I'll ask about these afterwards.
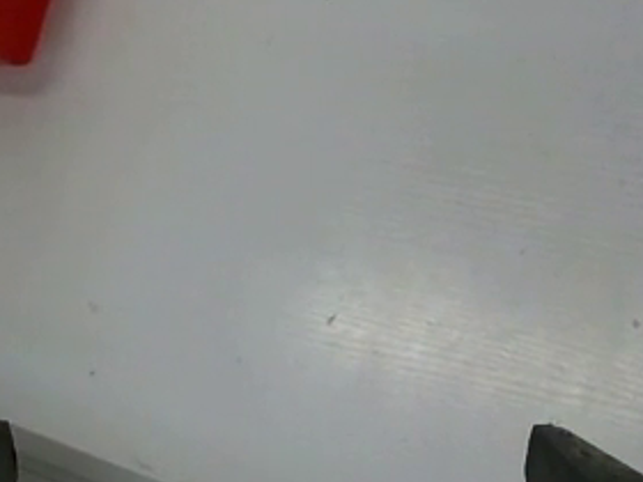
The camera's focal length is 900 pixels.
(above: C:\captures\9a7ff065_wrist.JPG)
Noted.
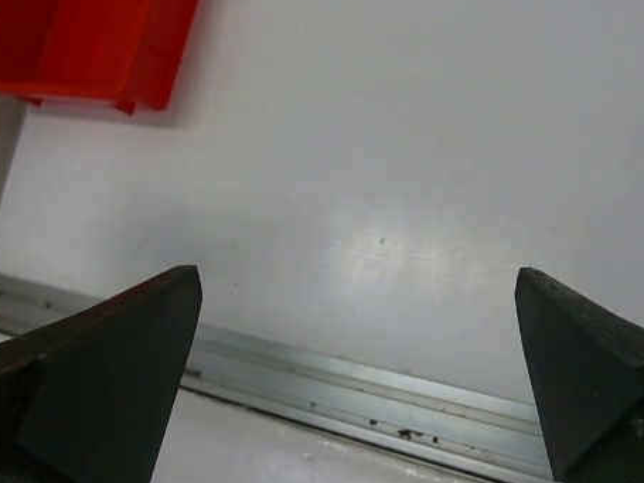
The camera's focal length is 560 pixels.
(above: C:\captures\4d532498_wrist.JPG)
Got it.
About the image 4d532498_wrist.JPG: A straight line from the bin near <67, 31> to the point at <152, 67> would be 10 inches long.
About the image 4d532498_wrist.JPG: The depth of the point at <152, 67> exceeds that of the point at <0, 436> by 21 inches.
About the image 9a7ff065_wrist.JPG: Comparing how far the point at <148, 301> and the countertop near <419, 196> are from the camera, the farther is the point at <148, 301>.
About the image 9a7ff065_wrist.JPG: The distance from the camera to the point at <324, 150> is 19 inches.
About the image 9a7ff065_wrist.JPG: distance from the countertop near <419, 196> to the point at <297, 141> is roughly 3 inches
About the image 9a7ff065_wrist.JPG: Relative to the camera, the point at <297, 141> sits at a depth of 19 inches.
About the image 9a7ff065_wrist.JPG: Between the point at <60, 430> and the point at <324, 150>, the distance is 9 inches.
